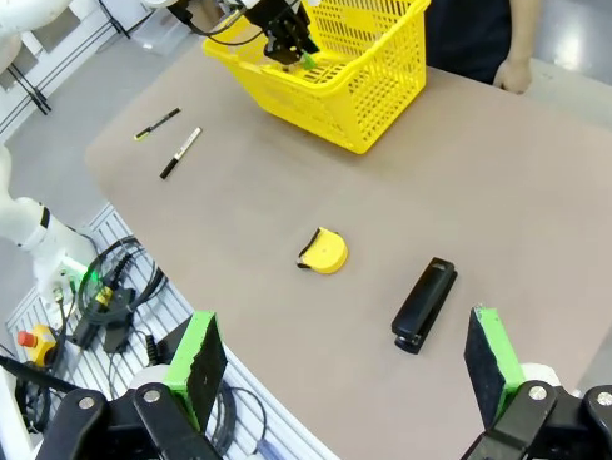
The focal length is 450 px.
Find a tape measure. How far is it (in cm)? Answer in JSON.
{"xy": [326, 253], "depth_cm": 62.0}
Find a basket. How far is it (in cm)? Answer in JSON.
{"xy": [367, 75], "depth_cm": 62.7}
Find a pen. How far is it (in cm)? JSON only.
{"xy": [139, 135], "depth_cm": 101.7}
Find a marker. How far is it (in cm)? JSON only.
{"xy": [180, 153], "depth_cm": 90.8}
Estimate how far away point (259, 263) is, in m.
0.68
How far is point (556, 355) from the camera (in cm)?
45.7
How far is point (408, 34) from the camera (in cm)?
64.8
